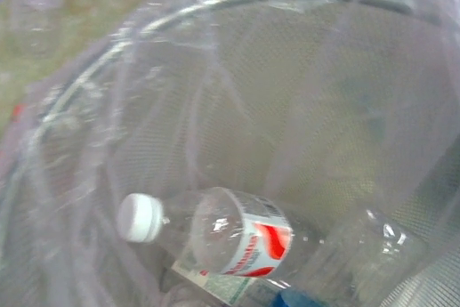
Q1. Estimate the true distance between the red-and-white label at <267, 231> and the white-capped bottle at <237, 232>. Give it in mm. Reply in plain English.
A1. The straight-line distance between the red-and-white label at <267, 231> and the white-capped bottle at <237, 232> is 26 millimeters.

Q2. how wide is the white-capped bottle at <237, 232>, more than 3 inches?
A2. Nope.

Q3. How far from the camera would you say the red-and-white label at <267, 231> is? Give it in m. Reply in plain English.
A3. In camera coordinates, the red-and-white label at <267, 231> has a depth of 0.254 meters.

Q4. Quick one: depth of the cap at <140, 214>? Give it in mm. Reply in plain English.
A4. From the viewpoint of this photo, the cap at <140, 214> is 222 millimeters away.

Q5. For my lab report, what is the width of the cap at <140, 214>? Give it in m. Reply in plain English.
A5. The width of the cap at <140, 214> is 0.029 meters.

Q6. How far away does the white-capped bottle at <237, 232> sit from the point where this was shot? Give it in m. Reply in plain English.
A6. Along the camera's viewing axis, the white-capped bottle at <237, 232> is 0.242 meters out.

